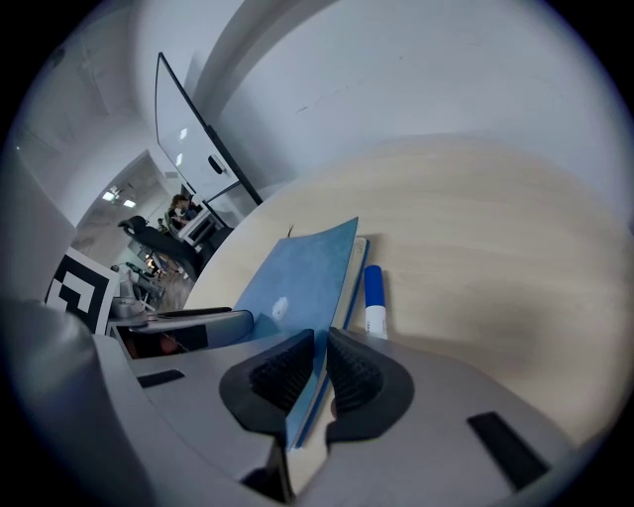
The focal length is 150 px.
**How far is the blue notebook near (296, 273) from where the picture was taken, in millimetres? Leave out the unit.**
155

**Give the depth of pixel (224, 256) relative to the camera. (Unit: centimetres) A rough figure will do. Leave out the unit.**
35

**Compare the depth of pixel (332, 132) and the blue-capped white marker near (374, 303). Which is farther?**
pixel (332, 132)

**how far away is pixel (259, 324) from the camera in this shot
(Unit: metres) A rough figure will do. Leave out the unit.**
0.14

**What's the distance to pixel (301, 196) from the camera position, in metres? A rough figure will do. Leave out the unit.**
0.38

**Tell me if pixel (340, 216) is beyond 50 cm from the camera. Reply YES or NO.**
NO

